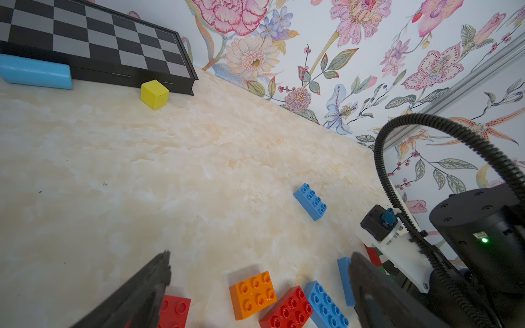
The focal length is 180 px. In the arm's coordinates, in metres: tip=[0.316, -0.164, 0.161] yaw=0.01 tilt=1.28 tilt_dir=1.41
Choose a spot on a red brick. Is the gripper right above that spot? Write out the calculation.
Red brick: pixel (173, 310)
Spot straight below the gripper: (192, 303)
Gap right in the picture ~ -0.016 m
Gap up in the picture ~ -0.006 m
Picture right, in the arm's axes = (cos(yaw), sin(yaw)) = (cos(0.01), sin(0.01)) = (1.000, 0.010)
Picture up, in the arm's axes = (-sin(yaw), cos(yaw)) = (-0.010, 1.000)
Move = gap right * picture right + gap up * picture up = -0.016 * (1.000, 0.010) + (-0.006) * (-0.010, 1.000) = (-0.016, -0.006) m
New position = tip + move = (0.316, -0.164) + (-0.016, -0.006) = (0.300, -0.170) m
Length of the move = sqrt((-0.016)**2 + (-0.006)**2) = 0.017 m
Lined up (within 0.02 m)? 0.017 < 0.02, so yes
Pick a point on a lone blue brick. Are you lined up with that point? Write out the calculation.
Lone blue brick: pixel (309, 201)
Spot straight below the gripper: (192, 303)
Gap right in the picture ~ 0.182 m
Gap up in the picture ~ 0.159 m
Picture right, in the arm's axes = (cos(yaw), sin(yaw)) = (cos(0.01), sin(0.01)) = (1.000, 0.010)
Picture up, in the arm's axes = (-sin(yaw), cos(yaw)) = (-0.010, 1.000)
Move = gap right * picture right + gap up * picture up = 0.182 * (1.000, 0.010) + 0.159 * (-0.010, 1.000) = (0.180, 0.161) m
New position = tip + move = (0.316, -0.164) + (0.180, 0.161) = (0.496, -0.003) m
Length of the move = sqrt(0.180**2 + 0.161**2) = 0.241 m
Lined up (within 0.02 m)? 0.241 >= 0.02, so no
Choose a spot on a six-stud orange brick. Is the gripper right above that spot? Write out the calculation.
Six-stud orange brick: pixel (253, 292)
Spot straight below the gripper: (192, 303)
Gap right in the picture ~ 0.065 m
Gap up in the picture ~ 0.013 m
Picture right, in the arm's axes = (cos(yaw), sin(yaw)) = (cos(0.01), sin(0.01)) = (1.000, 0.010)
Picture up, in the arm's axes = (-sin(yaw), cos(yaw)) = (-0.010, 1.000)
Move = gap right * picture right + gap up * picture up = 0.065 * (1.000, 0.010) + 0.013 * (-0.010, 1.000) = (0.065, 0.014) m
New position = tip + move = (0.316, -0.164) + (0.065, 0.014) = (0.381, -0.150) m
Length of the move = sqrt(0.065**2 + 0.014**2) = 0.066 m
Lined up (within 0.02 m)? 0.066 >= 0.02, so no
